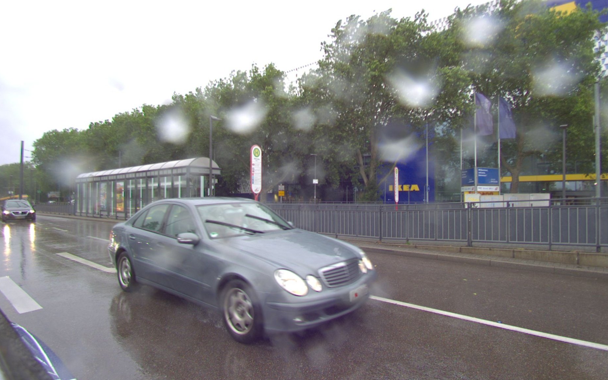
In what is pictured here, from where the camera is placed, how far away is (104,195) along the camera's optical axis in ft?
69.9

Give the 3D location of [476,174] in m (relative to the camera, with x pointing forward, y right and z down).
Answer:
(29.24, 15.40, -1.33)

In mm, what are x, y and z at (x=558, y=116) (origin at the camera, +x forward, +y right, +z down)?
(28041, 21690, -6088)

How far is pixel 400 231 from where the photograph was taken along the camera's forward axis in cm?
820

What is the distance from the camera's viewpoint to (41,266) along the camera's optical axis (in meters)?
7.14

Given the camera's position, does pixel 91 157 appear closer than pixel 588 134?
No

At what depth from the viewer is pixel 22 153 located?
41785mm

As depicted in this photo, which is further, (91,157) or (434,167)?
(91,157)

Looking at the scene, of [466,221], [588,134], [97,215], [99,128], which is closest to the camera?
[466,221]

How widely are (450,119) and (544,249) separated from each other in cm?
2332

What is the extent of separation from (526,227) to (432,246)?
1844mm

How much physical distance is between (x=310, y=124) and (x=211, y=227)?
30488 millimetres

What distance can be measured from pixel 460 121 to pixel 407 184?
111 feet

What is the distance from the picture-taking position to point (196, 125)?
132 feet

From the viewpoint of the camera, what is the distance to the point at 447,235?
751 cm

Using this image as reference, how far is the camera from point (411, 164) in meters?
58.9

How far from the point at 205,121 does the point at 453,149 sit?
30089 millimetres

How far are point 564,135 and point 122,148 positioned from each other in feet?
207

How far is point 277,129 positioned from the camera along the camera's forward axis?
40.0 m

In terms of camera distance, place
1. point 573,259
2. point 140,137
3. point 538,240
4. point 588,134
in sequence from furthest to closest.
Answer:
point 140,137 > point 588,134 > point 538,240 > point 573,259

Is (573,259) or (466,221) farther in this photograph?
(466,221)

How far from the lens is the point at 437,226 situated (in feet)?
25.1

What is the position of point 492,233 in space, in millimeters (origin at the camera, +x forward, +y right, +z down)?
(6898, 3956, 880)
